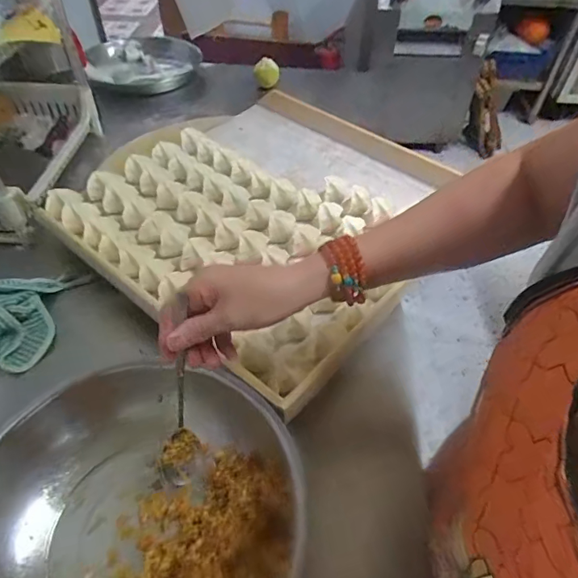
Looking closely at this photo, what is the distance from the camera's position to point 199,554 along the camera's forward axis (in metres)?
0.369

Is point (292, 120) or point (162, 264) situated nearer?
point (162, 264)

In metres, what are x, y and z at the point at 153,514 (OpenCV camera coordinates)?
(-0.132, 0.218, 0.426)

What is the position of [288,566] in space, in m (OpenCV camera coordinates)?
(-0.001, 0.220, 0.350)

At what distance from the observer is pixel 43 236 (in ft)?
2.273

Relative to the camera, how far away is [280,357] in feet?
1.674

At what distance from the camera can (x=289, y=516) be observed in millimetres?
374

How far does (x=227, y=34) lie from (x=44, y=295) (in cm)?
190.7

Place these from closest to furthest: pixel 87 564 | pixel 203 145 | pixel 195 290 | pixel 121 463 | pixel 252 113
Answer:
pixel 195 290
pixel 87 564
pixel 121 463
pixel 203 145
pixel 252 113

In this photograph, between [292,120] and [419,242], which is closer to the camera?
[419,242]

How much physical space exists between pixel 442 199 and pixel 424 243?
0.042m

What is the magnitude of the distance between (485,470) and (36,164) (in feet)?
2.939

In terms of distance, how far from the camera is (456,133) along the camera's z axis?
7.812 feet

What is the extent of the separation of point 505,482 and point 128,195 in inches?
23.53

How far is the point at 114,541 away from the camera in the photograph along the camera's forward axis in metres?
0.412

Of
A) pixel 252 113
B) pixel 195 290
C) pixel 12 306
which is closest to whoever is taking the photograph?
pixel 195 290

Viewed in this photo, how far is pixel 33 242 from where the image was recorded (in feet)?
2.255

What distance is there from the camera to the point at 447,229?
0.353m

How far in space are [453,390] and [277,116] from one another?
1.057 m

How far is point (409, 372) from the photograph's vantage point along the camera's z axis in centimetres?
150.2

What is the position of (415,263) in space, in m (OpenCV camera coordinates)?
(0.104, -0.021, 0.362)

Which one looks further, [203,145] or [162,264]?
[203,145]

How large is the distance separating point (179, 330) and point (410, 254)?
198mm
